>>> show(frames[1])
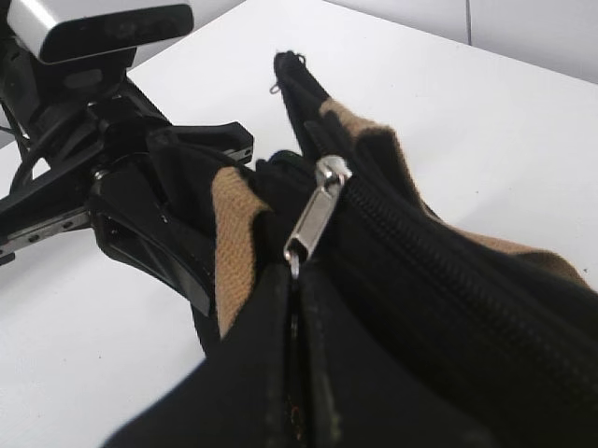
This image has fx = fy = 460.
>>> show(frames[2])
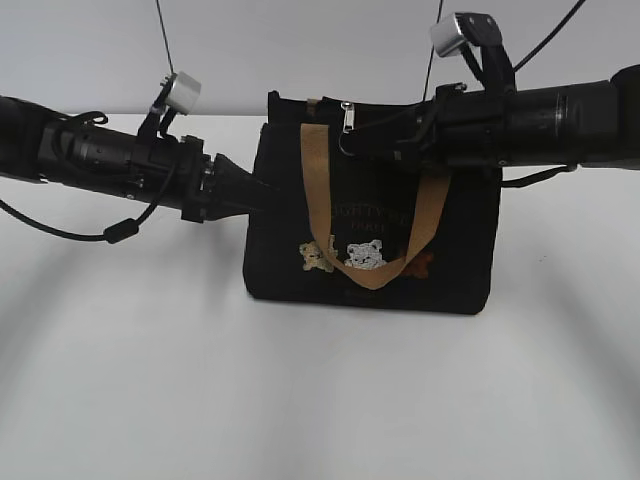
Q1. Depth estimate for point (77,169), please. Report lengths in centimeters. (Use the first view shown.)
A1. ~20.7 cm

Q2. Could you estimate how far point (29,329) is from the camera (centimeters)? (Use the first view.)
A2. ~39.4 cm

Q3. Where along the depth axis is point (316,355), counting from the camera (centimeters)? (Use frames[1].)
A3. ~7.9 cm

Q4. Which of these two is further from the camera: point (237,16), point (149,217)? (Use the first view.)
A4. Point (237,16)

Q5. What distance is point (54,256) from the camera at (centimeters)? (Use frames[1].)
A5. ~44.9 cm

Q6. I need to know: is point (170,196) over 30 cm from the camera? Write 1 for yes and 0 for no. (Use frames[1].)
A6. 0

